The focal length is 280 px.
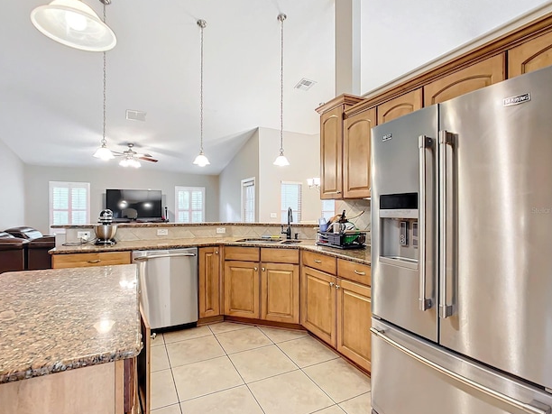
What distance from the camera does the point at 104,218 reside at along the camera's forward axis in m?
3.05

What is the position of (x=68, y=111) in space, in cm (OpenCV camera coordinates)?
(-374, -172, 515)

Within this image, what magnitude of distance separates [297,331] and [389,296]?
163 cm

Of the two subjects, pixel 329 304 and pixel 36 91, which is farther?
pixel 36 91

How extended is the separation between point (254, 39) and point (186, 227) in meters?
2.68

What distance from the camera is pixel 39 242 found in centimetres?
388

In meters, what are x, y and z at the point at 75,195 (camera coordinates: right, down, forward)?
(-5.75, -0.33, 8.17)

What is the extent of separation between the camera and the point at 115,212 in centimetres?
826

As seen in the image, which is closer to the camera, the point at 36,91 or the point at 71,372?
the point at 71,372

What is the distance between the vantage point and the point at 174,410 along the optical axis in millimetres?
1794

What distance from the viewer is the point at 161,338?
9.22 feet

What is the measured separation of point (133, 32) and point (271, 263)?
11.0ft

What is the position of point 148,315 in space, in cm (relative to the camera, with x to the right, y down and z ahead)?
(-128, 108, 283)

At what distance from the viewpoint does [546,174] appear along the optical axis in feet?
3.24

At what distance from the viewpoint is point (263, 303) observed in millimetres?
3022

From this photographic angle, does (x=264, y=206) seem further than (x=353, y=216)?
Yes

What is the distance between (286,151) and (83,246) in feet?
15.4

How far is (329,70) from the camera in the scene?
461 cm

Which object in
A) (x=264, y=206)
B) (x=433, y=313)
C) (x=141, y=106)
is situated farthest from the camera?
(x=264, y=206)

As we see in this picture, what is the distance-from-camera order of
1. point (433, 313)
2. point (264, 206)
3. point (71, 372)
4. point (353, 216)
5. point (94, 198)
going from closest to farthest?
point (71, 372), point (433, 313), point (353, 216), point (264, 206), point (94, 198)

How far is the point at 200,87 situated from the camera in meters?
4.81

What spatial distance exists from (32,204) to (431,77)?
965 centimetres

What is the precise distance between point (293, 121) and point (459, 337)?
18.1ft
